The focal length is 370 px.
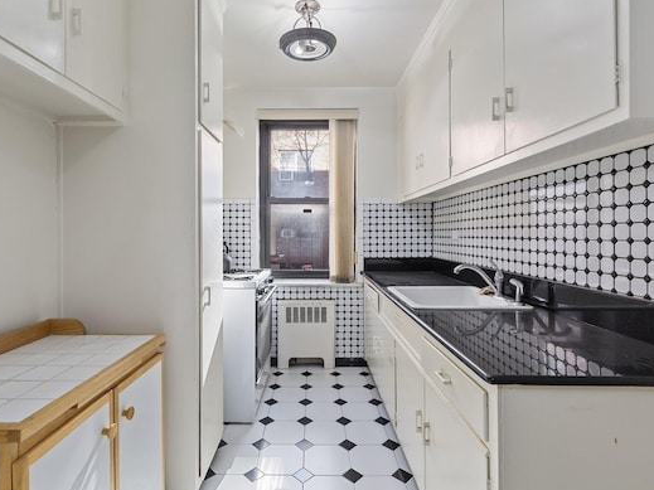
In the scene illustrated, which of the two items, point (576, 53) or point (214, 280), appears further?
point (214, 280)

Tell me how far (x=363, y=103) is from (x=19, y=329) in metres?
2.93

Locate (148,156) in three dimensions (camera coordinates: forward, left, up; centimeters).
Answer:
(151, 77, 38)

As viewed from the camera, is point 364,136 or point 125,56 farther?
point 364,136

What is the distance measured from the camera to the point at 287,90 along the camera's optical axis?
3234mm

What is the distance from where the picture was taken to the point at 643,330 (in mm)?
1209

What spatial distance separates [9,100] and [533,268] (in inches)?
89.9

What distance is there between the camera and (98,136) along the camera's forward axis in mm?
1496

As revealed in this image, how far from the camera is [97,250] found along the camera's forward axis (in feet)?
4.95

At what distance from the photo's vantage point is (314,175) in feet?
11.4

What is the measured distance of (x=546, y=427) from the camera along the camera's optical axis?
35.2 inches

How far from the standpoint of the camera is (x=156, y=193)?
59.5 inches

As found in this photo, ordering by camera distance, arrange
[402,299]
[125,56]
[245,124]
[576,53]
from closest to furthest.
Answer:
1. [576,53]
2. [125,56]
3. [402,299]
4. [245,124]

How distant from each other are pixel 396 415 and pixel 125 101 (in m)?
2.04

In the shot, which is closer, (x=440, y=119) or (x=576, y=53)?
(x=576, y=53)

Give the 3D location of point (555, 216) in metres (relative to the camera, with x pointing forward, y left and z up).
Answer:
(1.67, -0.99, 0.13)

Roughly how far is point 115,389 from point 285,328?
6.92 feet

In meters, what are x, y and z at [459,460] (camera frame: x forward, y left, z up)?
(1.11, -0.39, -0.64)

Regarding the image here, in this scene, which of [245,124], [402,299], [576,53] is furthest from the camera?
[245,124]

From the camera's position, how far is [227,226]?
3249 millimetres

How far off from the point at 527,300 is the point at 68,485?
74.1 inches

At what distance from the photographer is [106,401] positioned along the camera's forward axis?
40.5 inches

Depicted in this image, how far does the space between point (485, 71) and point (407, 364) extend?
4.37ft
